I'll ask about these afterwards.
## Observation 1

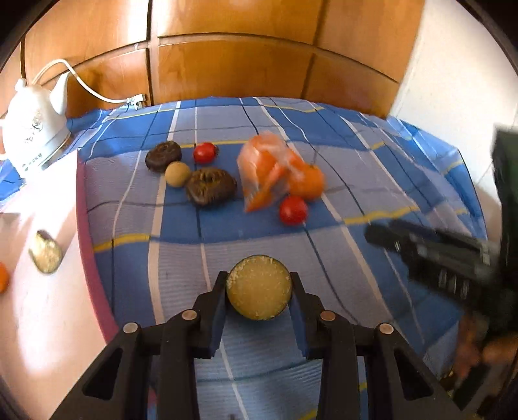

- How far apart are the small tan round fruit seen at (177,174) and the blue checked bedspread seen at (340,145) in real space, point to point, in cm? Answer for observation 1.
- Estimated: 27 cm.
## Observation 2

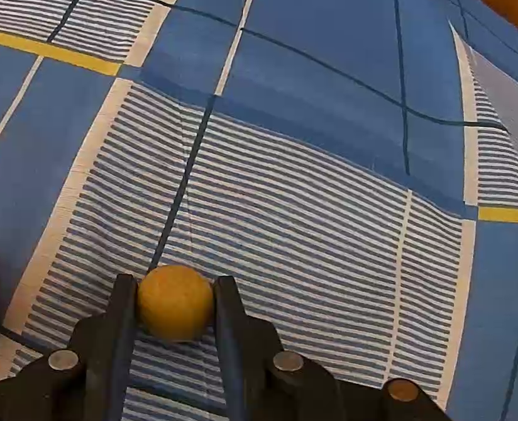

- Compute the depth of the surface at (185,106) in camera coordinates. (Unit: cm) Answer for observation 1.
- It's roughly 33 cm from the lens.
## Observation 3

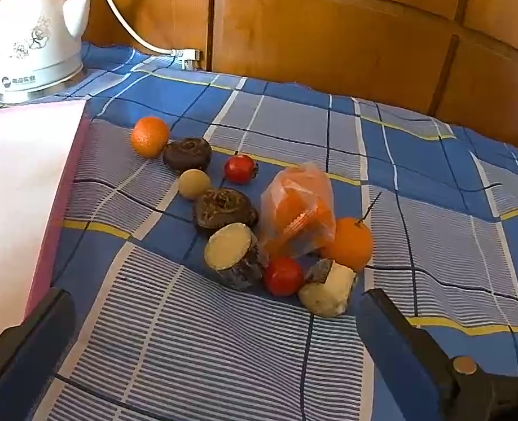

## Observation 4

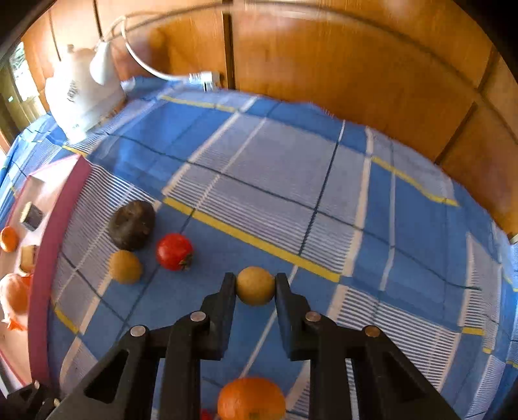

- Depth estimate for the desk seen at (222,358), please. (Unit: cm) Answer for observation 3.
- About 18 cm from the camera.
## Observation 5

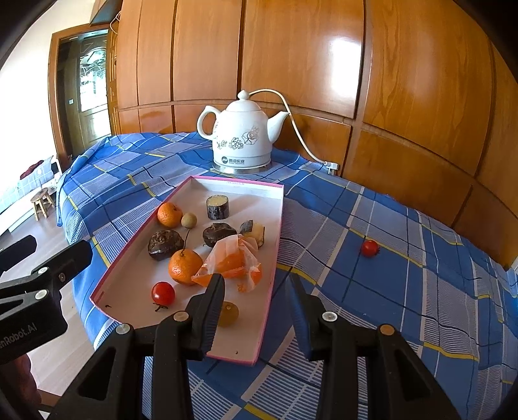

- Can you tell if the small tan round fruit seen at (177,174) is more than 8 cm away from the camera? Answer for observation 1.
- yep
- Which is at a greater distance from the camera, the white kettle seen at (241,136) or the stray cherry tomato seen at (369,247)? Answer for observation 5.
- It's the white kettle.
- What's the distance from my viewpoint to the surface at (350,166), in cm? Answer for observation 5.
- That's 49 cm.
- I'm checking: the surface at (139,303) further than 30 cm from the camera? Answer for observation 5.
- nope
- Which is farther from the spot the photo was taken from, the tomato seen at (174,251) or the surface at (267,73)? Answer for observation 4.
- That's the surface at (267,73).
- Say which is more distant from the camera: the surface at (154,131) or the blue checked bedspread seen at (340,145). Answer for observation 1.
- The blue checked bedspread seen at (340,145) is farther.
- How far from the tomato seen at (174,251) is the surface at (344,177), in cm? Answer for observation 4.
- I'd say 17 cm.
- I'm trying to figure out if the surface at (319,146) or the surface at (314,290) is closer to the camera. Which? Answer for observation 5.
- The surface at (314,290) is nearer.
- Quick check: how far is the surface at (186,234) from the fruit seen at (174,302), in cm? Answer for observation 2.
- About 3 cm apart.
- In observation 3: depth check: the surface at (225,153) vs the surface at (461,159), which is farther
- I think the surface at (461,159).
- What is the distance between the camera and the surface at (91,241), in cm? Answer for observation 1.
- I'd estimate 13 cm.
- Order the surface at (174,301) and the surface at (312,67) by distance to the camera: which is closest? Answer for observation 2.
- The nearer one is the surface at (174,301).
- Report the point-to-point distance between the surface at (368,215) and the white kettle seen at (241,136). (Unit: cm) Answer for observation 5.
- Estimated: 32 cm.
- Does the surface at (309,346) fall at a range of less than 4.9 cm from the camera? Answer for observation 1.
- nope
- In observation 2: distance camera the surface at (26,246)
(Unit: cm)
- 11 cm.
